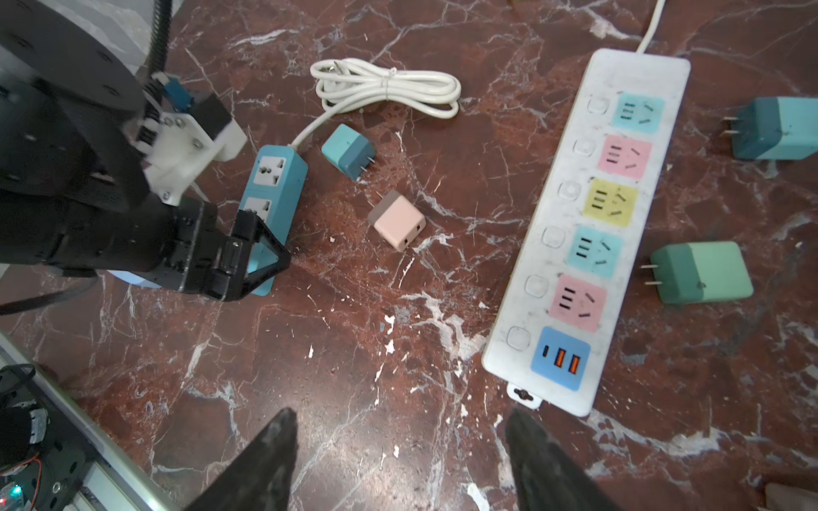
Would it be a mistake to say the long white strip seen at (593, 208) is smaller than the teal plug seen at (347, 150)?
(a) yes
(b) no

a

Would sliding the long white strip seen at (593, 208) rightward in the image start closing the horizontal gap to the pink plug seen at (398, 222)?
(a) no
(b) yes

a

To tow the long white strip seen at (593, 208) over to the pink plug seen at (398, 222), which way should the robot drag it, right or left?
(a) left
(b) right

a

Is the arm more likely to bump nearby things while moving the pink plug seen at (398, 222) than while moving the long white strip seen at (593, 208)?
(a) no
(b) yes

a

